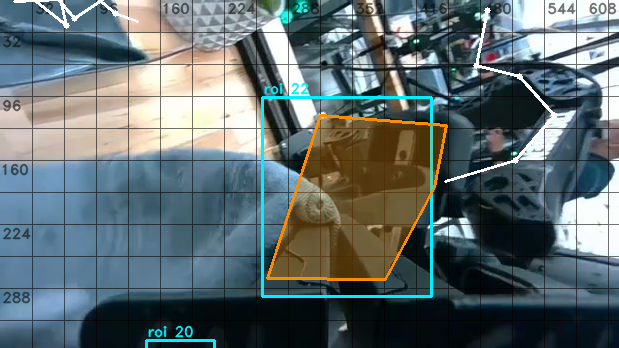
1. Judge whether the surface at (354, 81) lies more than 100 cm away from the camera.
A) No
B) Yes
B
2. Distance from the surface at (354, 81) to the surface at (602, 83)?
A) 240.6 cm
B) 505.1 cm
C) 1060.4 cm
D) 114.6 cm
A
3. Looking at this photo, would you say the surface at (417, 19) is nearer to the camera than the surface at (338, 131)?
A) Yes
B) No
B
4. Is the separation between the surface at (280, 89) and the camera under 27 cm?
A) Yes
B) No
B
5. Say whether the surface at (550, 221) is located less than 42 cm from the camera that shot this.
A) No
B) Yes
B
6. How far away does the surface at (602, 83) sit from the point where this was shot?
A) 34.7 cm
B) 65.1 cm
A
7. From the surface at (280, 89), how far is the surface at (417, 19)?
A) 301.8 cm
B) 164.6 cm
B
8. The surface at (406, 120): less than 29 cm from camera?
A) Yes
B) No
A
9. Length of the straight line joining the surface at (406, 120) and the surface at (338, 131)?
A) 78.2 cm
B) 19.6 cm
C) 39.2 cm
C
